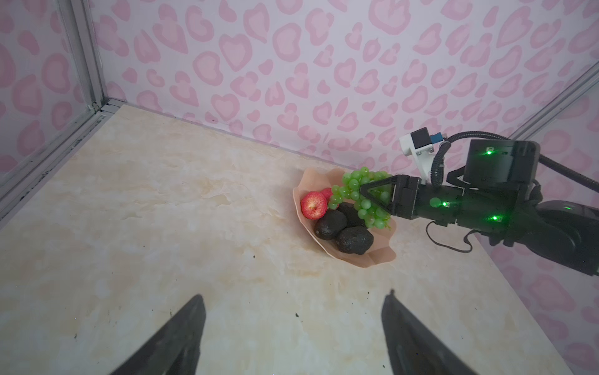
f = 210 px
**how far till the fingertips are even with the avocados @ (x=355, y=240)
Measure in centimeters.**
~26.6 cm.

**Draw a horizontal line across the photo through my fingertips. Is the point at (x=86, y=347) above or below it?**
Below.

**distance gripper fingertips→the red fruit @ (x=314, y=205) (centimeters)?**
~34.4 cm.

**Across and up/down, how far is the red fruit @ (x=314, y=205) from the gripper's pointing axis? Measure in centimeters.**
4.9 cm right, 13.8 cm down.

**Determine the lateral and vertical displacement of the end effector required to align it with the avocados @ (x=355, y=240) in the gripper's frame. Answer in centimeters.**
13.0 cm right, 18.7 cm down.

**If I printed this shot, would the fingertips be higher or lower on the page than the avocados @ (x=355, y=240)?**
Lower.

